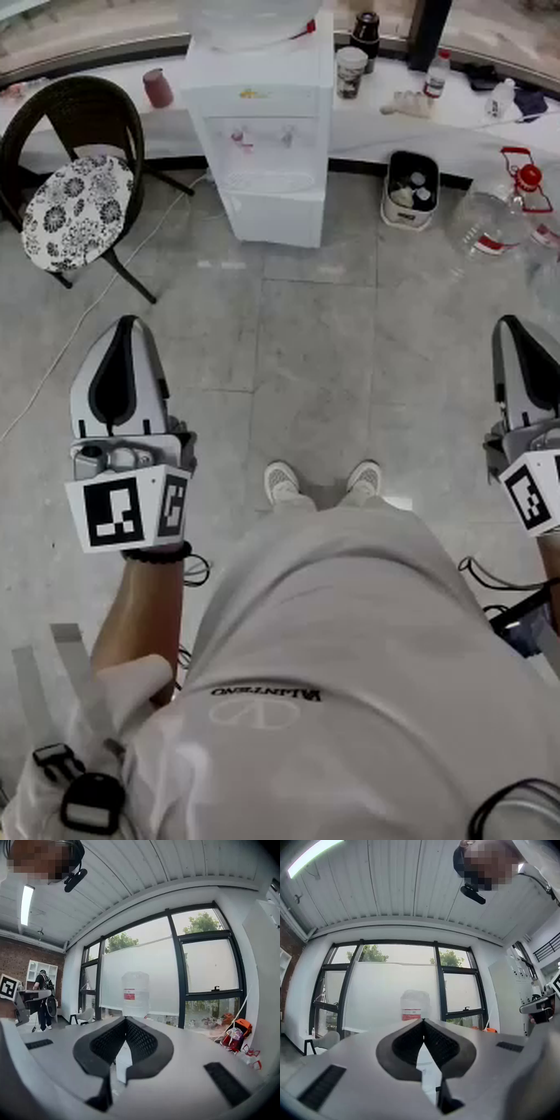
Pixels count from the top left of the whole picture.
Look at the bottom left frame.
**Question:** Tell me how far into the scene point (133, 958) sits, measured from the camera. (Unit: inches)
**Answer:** 58.6 in

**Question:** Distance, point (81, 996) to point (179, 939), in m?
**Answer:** 2.769 m

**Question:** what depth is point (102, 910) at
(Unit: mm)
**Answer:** 1358 mm

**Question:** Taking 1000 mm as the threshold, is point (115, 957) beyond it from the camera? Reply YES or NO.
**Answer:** YES

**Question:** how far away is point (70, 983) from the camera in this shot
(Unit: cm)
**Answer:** 189.8 cm

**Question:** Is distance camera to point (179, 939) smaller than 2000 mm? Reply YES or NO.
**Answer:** YES

